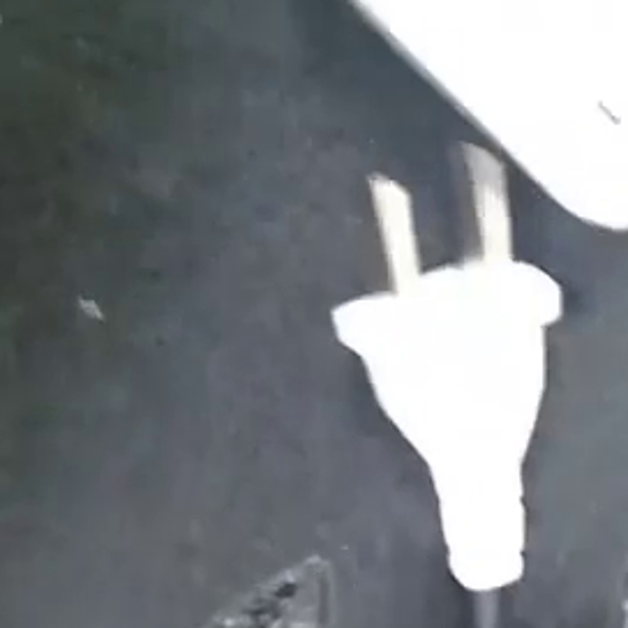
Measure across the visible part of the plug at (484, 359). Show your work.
Real span ≈ 2.2 cm
Endpoints: (384, 408), (546, 330)
Span in the image = √((546 - 384)² + (408 - 330)²) = 180 px
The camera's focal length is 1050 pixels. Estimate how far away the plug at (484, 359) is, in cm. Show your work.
Distance = focal length × real span / span in the image = 1050 × 2.2 / 180 = 12.8 cm
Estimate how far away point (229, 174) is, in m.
0.125
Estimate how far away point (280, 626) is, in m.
0.114
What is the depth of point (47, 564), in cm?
13.7
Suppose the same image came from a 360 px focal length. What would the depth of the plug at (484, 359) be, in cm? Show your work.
Distance = focal length × real span / span in the image = 360 × 2.2 / 180 = 4.4 cm
